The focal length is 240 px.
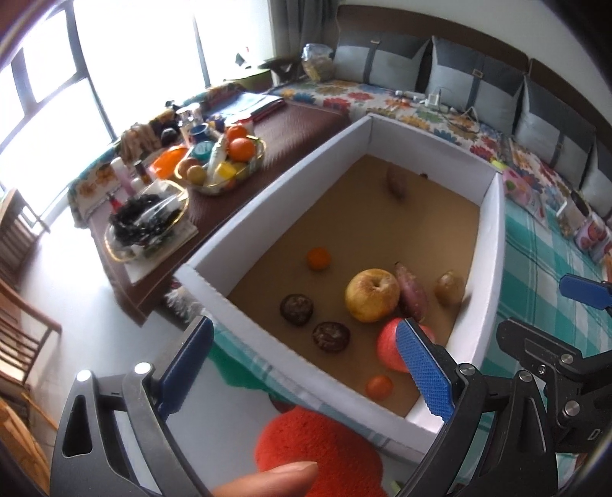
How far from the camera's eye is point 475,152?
67.6 cm

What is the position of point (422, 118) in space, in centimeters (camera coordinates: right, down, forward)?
(52.6, -58.8, 82.1)

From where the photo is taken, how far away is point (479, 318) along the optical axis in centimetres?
19.0

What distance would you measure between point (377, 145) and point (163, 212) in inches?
19.41

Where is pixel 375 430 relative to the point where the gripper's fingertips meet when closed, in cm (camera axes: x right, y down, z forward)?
(5.4, 9.7, 0.2)

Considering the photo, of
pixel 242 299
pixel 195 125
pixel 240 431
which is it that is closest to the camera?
pixel 242 299

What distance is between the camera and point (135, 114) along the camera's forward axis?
1875 millimetres

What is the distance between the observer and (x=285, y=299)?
285 millimetres

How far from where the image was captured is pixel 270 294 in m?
0.311

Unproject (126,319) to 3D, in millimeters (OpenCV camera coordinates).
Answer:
(-943, 360, 958)

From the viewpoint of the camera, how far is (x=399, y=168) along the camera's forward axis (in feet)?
1.521

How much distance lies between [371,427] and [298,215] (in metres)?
0.315

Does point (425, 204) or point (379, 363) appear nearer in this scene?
point (379, 363)

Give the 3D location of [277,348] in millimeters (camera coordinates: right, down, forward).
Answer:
(-21, 78, 178)

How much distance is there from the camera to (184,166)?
0.509m

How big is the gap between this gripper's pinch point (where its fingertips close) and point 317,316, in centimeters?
16.8

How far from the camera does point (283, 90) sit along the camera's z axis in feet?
3.480

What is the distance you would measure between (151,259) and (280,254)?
31.3cm

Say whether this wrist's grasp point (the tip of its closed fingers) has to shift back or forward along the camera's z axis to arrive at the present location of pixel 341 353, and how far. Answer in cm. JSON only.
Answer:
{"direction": "forward", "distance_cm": 13.2}

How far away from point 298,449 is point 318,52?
163.6 cm

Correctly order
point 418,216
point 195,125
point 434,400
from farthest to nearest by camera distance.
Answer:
1. point 195,125
2. point 418,216
3. point 434,400

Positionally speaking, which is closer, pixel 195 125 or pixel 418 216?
pixel 418 216

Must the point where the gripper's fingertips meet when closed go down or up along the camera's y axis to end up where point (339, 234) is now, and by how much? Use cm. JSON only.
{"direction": "up", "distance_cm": 6.2}

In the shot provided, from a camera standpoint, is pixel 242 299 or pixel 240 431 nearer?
pixel 242 299

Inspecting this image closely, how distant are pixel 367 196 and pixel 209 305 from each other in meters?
0.328

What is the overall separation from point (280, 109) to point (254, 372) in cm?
97.9

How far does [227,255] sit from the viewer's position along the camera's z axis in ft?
0.889
